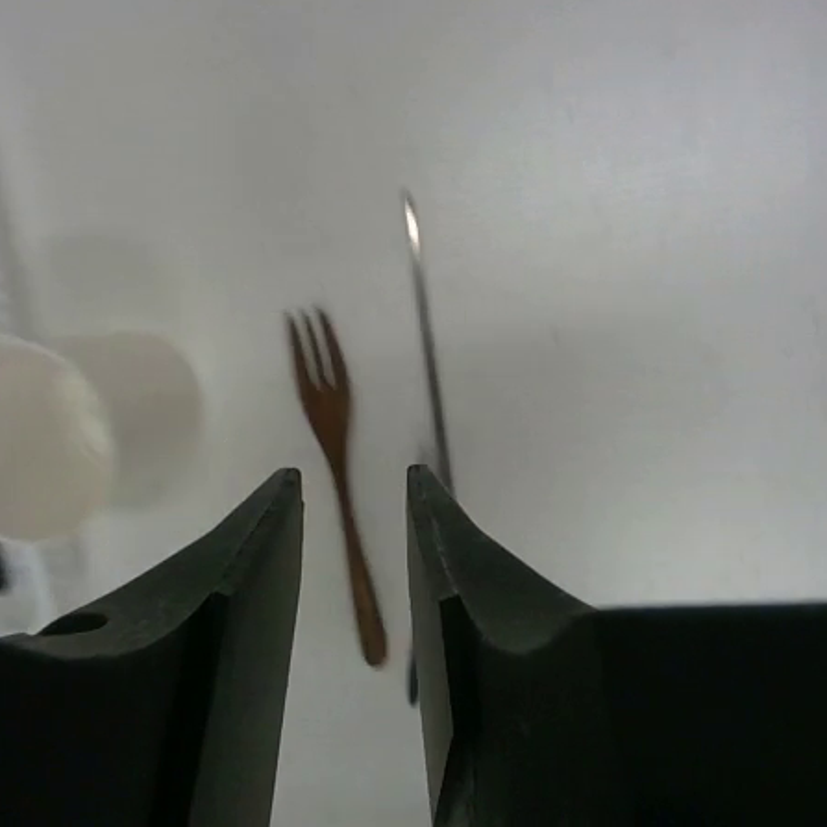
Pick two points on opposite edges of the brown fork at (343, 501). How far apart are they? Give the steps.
Real size ≈ 15.8 cm
Edges: (312, 320), (372, 665)
Apparent size = sqrt((372 - 312)^2 + (665 - 320)^2) = 350 px
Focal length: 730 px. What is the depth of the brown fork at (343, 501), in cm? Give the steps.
Depth = focal length * real size / apparent size = 730 * 15.8 / 350 = 33.0 cm
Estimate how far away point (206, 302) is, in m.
0.319
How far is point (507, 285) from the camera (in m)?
0.293
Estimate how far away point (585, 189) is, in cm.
28.0
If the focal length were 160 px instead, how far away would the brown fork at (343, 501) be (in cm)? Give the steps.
Depth = focal length * real size / apparent size = 160 * 15.8 / 350 = 7.2 cm
